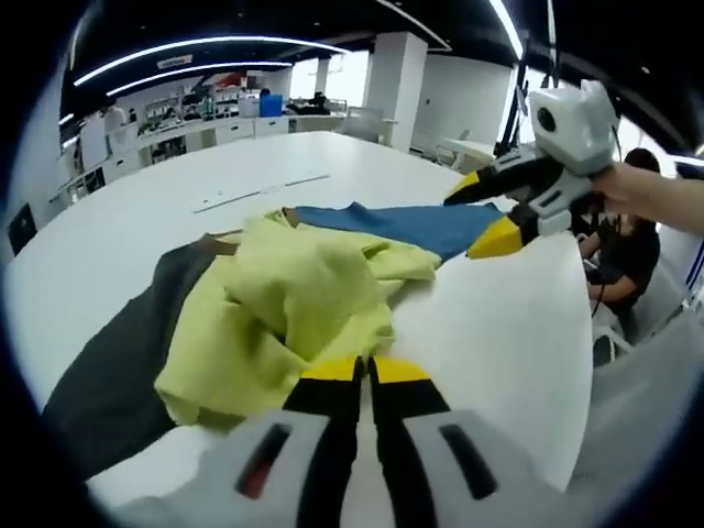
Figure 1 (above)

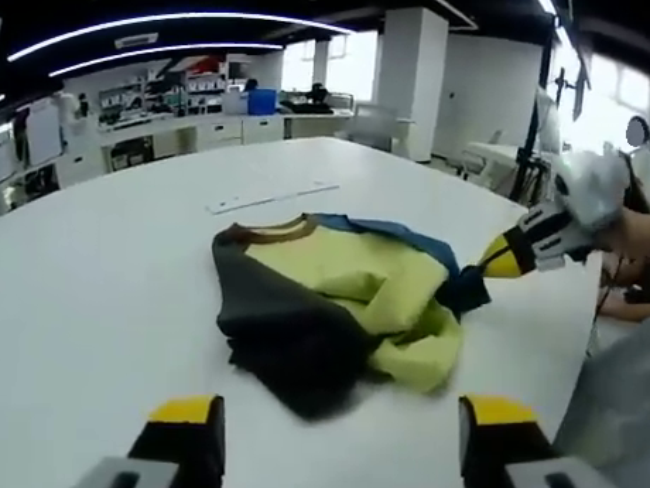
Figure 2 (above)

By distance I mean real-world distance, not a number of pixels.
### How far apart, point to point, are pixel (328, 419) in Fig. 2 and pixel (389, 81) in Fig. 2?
They're about 189.8 inches apart.

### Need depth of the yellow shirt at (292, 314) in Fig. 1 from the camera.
The depth is 5.1 inches.

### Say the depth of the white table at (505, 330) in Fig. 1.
About 7.7 inches.

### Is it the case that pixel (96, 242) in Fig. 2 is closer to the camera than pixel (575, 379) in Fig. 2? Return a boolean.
false

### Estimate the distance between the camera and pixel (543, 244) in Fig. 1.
It's about 14.7 inches away.

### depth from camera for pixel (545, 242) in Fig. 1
That's 15.1 inches.

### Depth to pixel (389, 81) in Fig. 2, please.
I'd say 160.7 inches.

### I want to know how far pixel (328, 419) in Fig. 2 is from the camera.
Its depth is about 7.7 inches.

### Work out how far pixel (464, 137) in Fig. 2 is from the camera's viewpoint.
I'd say 176.9 inches.

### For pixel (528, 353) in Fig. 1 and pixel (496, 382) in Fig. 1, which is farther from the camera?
Pixel (528, 353) in Fig. 1, I'd say.

